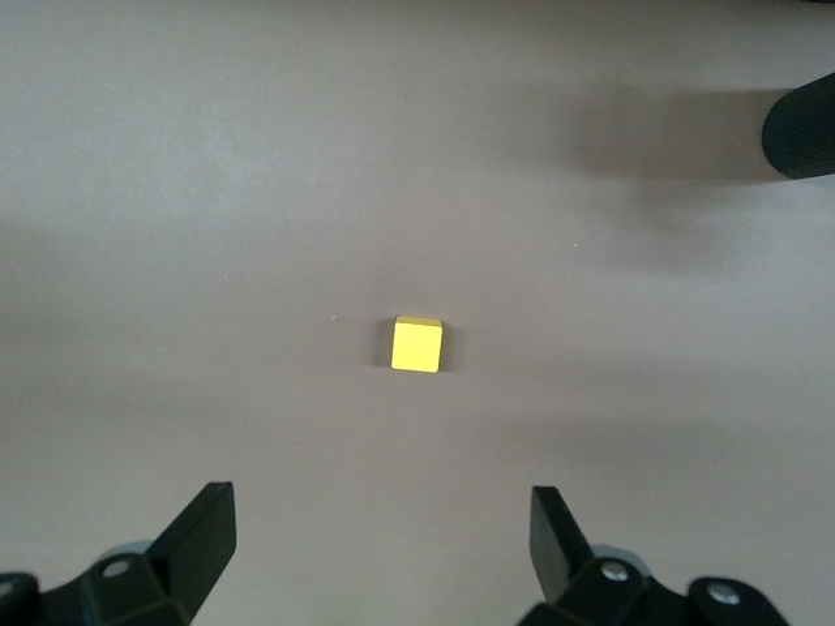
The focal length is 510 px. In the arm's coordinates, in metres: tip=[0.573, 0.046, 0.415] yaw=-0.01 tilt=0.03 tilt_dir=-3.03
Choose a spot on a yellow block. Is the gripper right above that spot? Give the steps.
Yellow block: at (418, 344)
Where the gripper would land: (416, 329)
Error right in the picture ≈ 0.002 m
Error up in the picture ≈ -0.017 m
Picture right, in the arm's axes = (cos(yaw), sin(yaw)) = (cos(-0.01), sin(-0.01)) = (1.000, -0.010)
Picture up, in the arm's axes = (-sin(yaw), cos(yaw)) = (0.010, 1.000)
Move = error right × picture right + error up × picture up = 0.002 × (1.000, -0.010) + (-0.017) × (0.010, 1.000) = (0.002, -0.017) m
Target = tip + move = (0.573, 0.046) + (0.002, -0.017) = (0.575, 0.029) m
Length of the move = √(0.002² + (-0.017)²) = 0.017 m
Lined up (within 0.02 m)? 0.017 < 0.02, so yes
